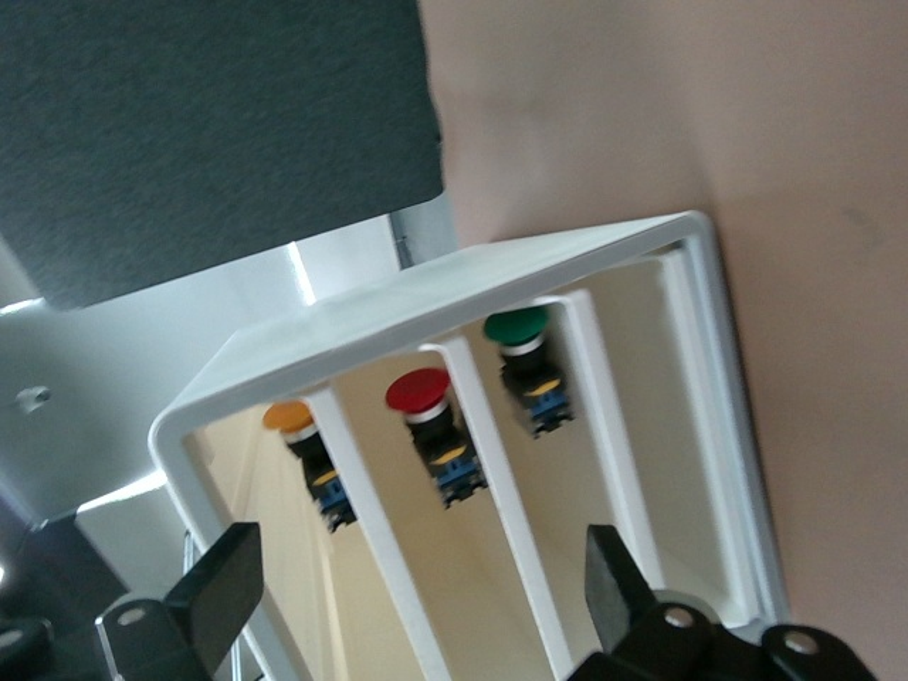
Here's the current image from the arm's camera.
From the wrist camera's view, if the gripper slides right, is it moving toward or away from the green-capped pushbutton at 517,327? Toward
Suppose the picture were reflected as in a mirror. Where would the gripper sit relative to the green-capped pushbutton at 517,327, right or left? Right
